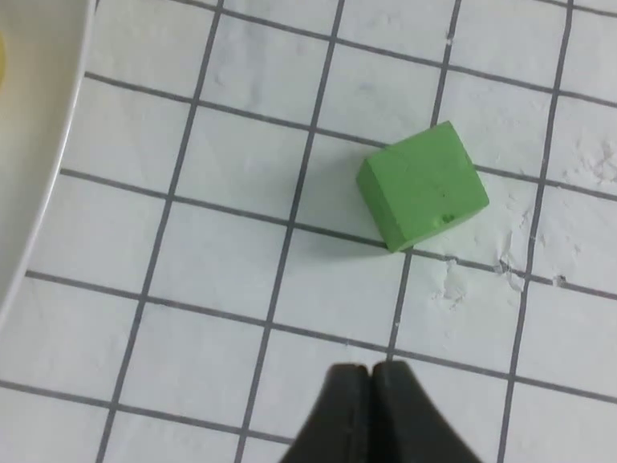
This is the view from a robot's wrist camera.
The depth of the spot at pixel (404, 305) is 28.2 centimetres.
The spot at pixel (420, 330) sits 28.0 centimetres from the camera.
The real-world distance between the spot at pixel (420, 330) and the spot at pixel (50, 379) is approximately 13.9 centimetres.
